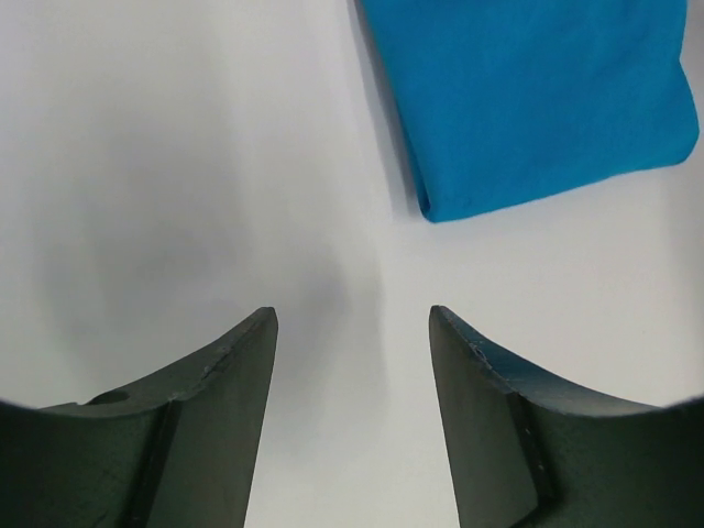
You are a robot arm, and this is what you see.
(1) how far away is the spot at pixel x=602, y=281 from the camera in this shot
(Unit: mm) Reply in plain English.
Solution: Looking through the camera, the spot at pixel x=602, y=281 is about 245 mm away.
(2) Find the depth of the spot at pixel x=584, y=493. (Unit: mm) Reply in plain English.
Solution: The range from the camera to the spot at pixel x=584, y=493 is 56 mm.
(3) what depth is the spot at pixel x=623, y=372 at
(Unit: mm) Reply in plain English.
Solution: The distance between the camera and the spot at pixel x=623, y=372 comes out to 253 mm.
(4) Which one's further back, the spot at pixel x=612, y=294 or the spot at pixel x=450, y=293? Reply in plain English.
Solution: Of the spot at pixel x=612, y=294 and the spot at pixel x=450, y=293, the one with the larger depth is the spot at pixel x=612, y=294.
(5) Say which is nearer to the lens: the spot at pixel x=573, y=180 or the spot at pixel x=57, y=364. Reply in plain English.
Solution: Of the two, the spot at pixel x=573, y=180 and the spot at pixel x=57, y=364, the one nearest the camera is the spot at pixel x=57, y=364.
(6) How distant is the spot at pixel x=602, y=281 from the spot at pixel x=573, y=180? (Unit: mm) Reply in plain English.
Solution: As the crow flies, the spot at pixel x=573, y=180 to the spot at pixel x=602, y=281 is 70 mm.
